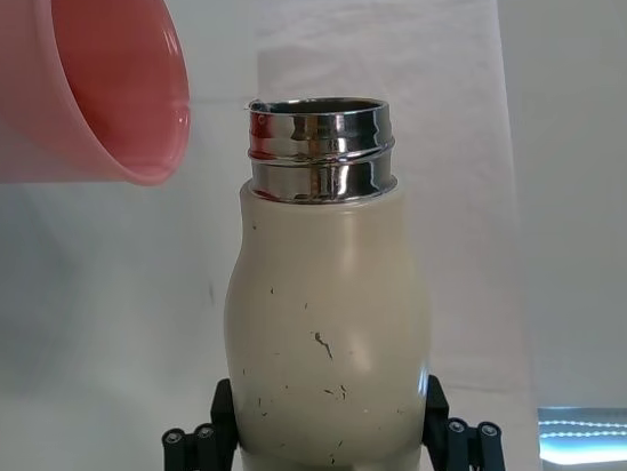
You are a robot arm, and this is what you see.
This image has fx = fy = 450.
In terms of distance from the camera, does the surface at (284,399) exceed the surface at (519,8)? True or false? -> false
So how far away from us is the speckled thermos @ (327,354) in this picture in inches? -> 5.0
The surface at (351,300) or the surface at (129,158), which one's closer? -> surface at (351,300)
How far from the surface at (233,64) is the speckled thermos @ (327,354) in inches? -> 16.3
Find the distance between the surface at (233,64) and the camera. I need it in inches. -> 18.6
